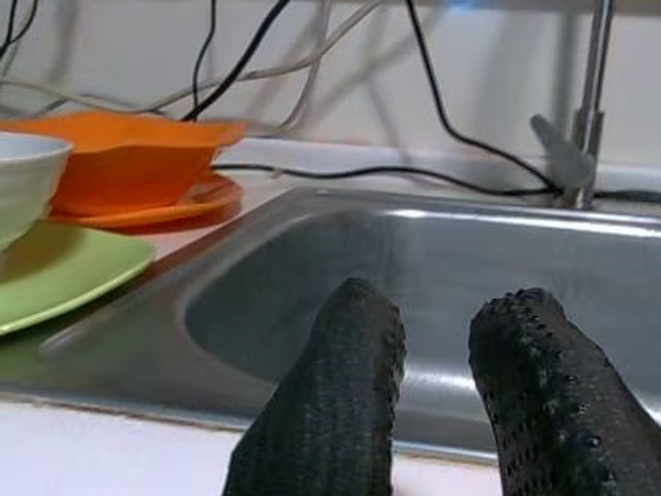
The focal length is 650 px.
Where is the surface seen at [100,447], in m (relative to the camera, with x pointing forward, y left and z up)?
(0.196, 0.068, -0.059)

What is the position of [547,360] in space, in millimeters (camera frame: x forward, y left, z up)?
(75, -26, -14)

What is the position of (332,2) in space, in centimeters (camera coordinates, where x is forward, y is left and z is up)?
(63.5, -0.3, 23.9)

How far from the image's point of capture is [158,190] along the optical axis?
1.562ft

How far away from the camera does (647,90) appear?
1.952 ft

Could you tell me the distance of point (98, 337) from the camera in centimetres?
27.3

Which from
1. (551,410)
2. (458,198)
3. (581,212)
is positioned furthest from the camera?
(458,198)

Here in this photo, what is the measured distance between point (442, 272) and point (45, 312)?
374 millimetres

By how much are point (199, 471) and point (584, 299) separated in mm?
455

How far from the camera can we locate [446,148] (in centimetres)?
66.6

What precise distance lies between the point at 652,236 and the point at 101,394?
0.47 meters

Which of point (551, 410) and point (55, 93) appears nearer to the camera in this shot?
point (551, 410)

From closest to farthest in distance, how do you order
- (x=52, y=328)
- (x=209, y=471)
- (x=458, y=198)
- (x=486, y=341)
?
1. (x=486, y=341)
2. (x=209, y=471)
3. (x=52, y=328)
4. (x=458, y=198)

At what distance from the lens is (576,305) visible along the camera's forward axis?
0.56m

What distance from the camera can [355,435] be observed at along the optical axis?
0.211ft

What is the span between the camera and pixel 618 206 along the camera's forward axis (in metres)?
0.60

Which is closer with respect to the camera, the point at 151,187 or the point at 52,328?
the point at 52,328

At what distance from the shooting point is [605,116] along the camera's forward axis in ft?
2.01

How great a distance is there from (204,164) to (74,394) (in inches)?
11.20

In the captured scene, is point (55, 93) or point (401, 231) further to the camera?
point (55, 93)

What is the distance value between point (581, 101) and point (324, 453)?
0.57 meters

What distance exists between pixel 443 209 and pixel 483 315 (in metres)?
0.48

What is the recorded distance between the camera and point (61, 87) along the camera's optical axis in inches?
29.75
